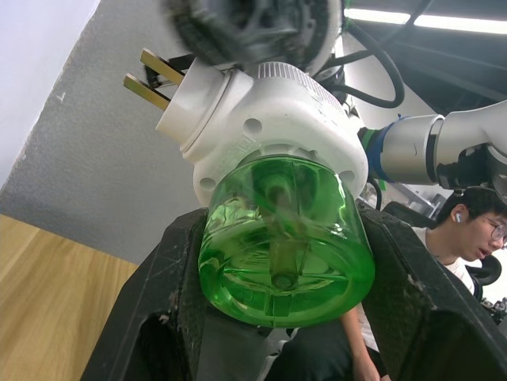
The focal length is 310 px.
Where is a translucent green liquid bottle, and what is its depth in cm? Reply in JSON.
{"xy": [286, 261], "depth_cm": 7.3}
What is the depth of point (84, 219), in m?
0.599
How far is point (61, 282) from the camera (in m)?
0.365
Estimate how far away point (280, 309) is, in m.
0.081
